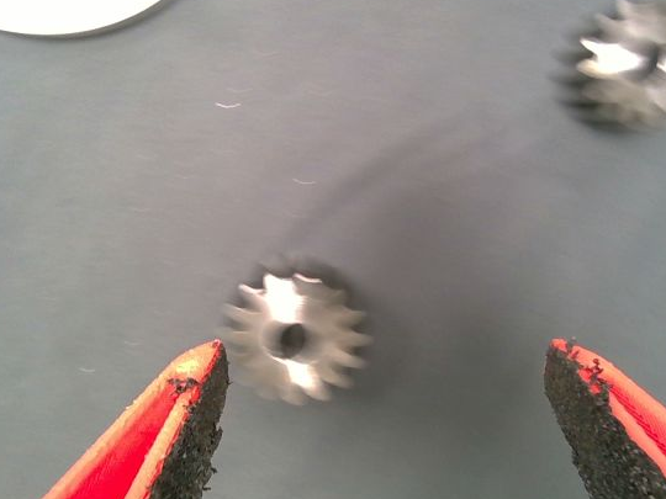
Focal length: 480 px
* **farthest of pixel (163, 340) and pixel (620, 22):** pixel (163, 340)
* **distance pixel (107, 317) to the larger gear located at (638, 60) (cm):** 23.6
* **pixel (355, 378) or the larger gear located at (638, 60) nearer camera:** larger gear located at (638, 60)
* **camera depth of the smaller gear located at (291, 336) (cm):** 20.7
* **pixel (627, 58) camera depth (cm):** 17.2
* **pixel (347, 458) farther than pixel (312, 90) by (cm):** 4.1
